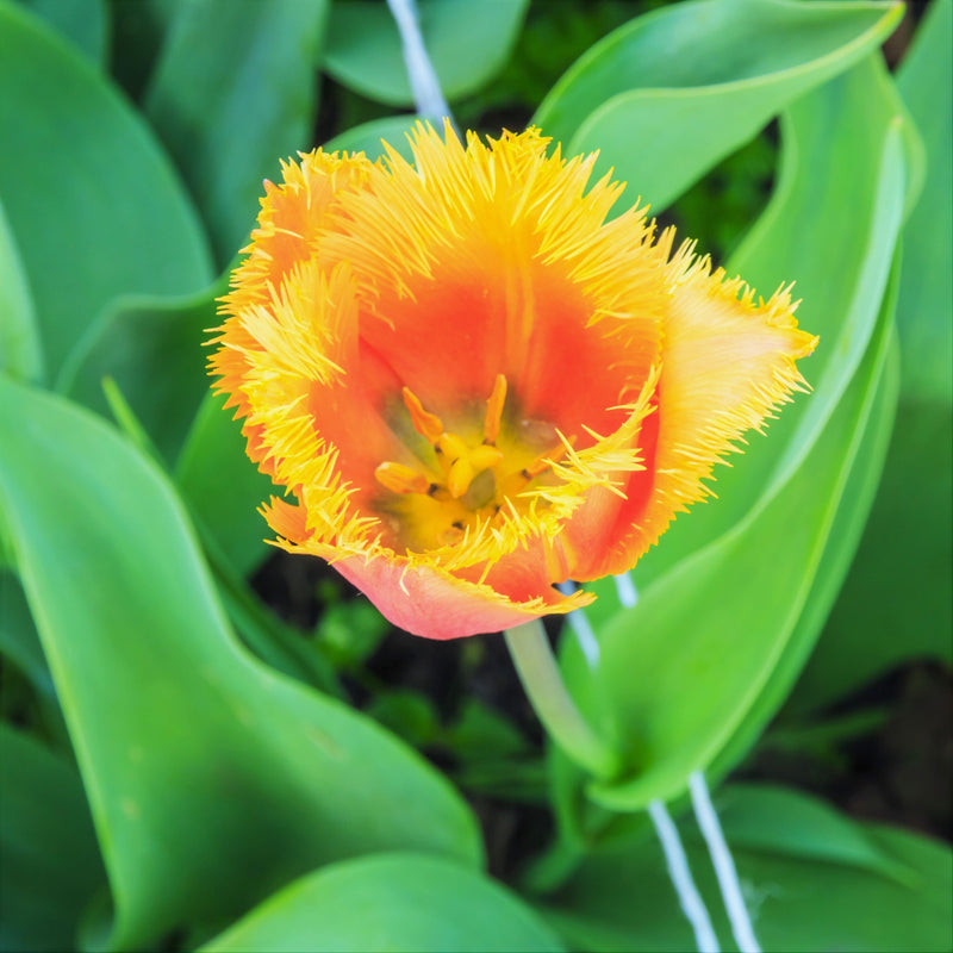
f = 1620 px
Prompt: Depth estimate for the green leaf @ (733, 571), please. Use inches.
Response: Roughly 11.5 inches from the viewpoint.

Prompt: Could you estimate how far the flower center is from the camera? Use inches.
Response: Approximately 10.1 inches.

Prompt: Which is the more faraway one, the surface at (49, 99) or the surface at (98, 603)?
Response: Probably the surface at (49, 99).

Prompt: In the actual world, the surface at (49, 99) is how far from the tulip stem @ (556, 701)? Use inches.
Response: Best guess: 7.7 inches.

Prompt: Estimate the camera's range to the surface at (860, 7). Use inches.
Response: Roughly 10.8 inches.

Prompt: Estimate the distance from the camera to the tulip stem. Use inches.
Response: Around 10.9 inches.

Prompt: distance camera the surface at (767, 10)
Use inches.
Response: It's roughly 11.1 inches from the lens.

